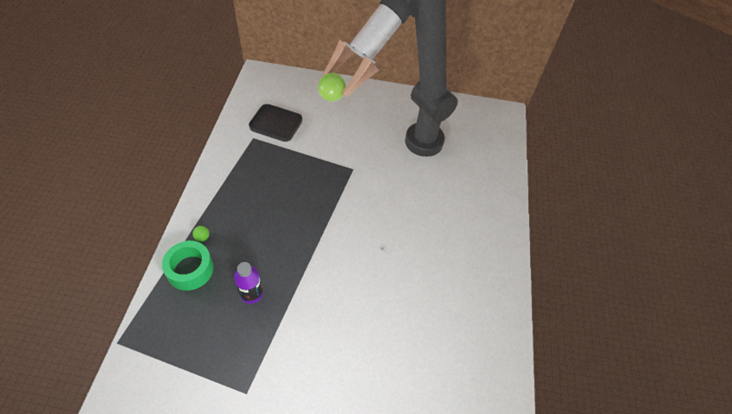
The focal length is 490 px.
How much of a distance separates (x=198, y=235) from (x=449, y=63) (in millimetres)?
924

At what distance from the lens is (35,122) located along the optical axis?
7.479 ft

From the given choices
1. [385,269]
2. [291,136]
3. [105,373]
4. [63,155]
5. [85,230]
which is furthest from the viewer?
[63,155]

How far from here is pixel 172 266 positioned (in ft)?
3.944

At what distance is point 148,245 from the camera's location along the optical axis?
195.1cm

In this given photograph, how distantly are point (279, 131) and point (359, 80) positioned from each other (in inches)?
19.87

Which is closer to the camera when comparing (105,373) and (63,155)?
(105,373)

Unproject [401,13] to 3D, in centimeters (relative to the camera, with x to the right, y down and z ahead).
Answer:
(7.6, -41.4, 105.6)

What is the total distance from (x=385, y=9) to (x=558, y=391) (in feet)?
4.617

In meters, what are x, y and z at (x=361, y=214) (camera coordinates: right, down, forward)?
(-0.013, 0.020, 1.354)

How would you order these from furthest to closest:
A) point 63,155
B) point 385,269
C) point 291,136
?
1. point 63,155
2. point 291,136
3. point 385,269

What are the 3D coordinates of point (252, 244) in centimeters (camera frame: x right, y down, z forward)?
(-29.3, 9.7, 127.7)

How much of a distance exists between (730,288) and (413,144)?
1.529 metres

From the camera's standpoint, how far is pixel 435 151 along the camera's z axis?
147.3 centimetres

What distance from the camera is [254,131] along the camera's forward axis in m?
1.499

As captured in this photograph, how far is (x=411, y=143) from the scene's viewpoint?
1.470 meters

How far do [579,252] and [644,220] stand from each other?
37.6 centimetres

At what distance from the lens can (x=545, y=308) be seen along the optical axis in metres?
1.901

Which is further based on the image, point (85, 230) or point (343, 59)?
point (85, 230)

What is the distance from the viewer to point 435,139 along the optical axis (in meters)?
1.474

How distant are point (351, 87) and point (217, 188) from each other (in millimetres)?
530

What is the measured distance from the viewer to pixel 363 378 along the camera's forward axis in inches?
43.41
